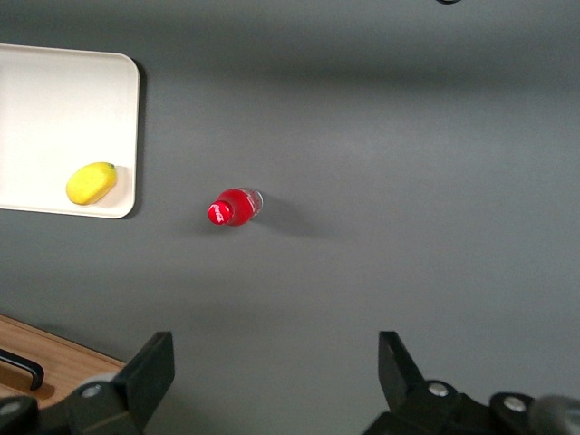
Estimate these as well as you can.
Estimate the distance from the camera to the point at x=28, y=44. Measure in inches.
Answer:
22.1 inches
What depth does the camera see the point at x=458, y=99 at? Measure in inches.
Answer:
22.0 inches
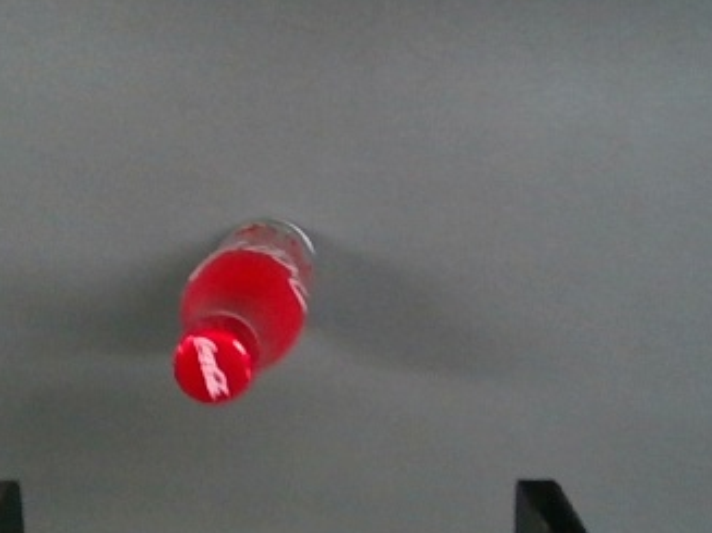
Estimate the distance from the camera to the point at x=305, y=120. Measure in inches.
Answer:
17.5 inches
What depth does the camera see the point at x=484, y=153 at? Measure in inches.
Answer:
17.7 inches
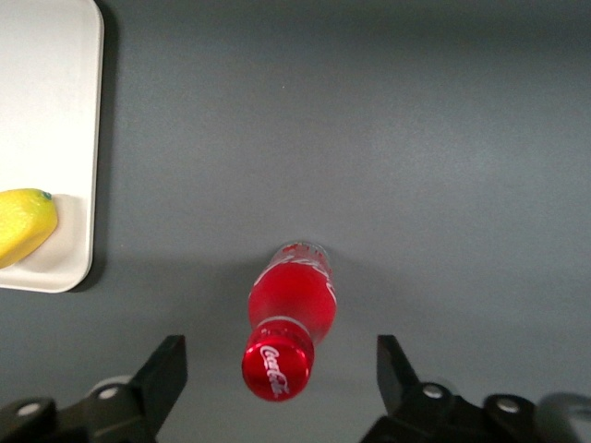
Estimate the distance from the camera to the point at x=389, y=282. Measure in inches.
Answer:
12.4 inches
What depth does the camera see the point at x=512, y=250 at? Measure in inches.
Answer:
12.2 inches
